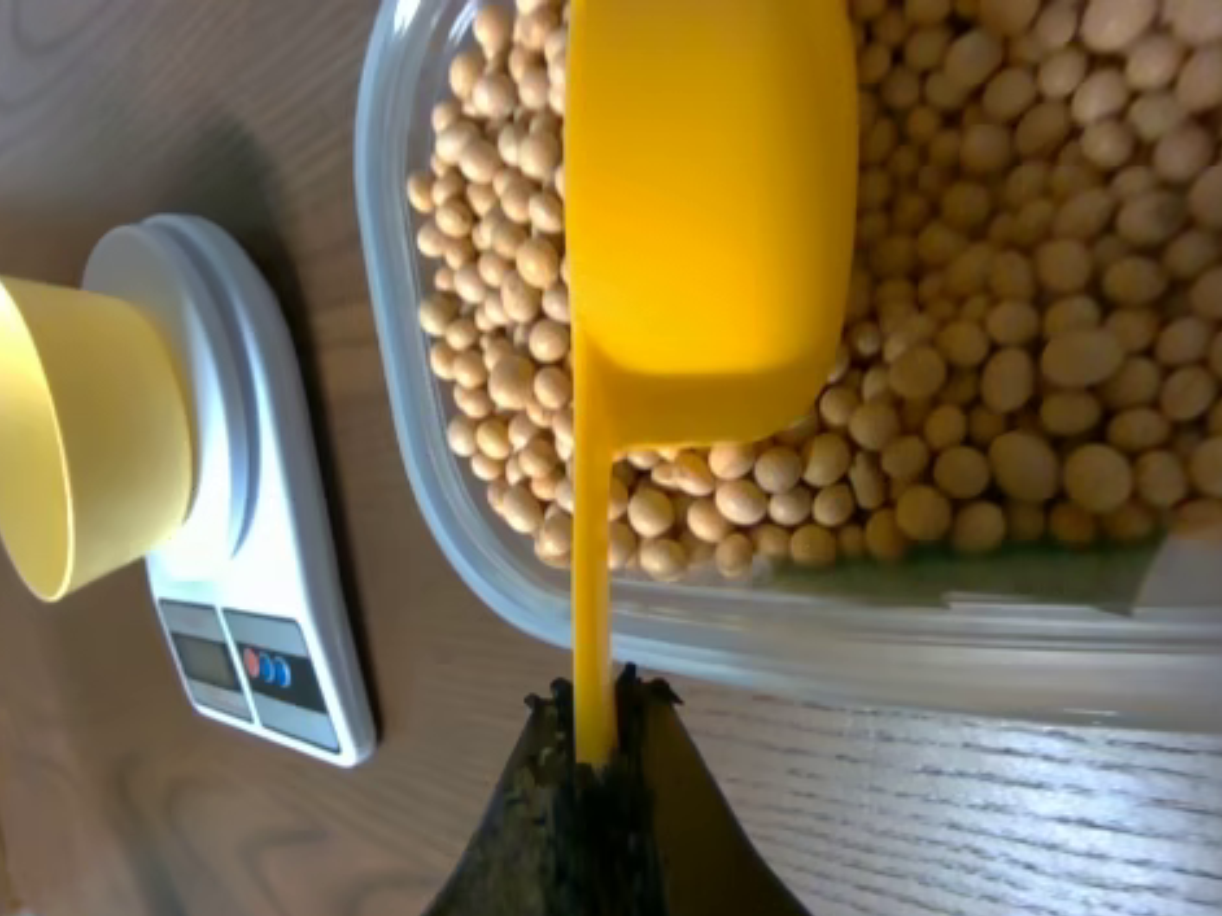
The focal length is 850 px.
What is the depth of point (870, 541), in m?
0.113
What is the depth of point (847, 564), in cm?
11.5
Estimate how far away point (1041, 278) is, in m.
0.104
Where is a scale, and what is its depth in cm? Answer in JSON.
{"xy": [242, 572], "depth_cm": 32.9}
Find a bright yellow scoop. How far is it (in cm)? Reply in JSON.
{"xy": [745, 336], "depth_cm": 9.7}
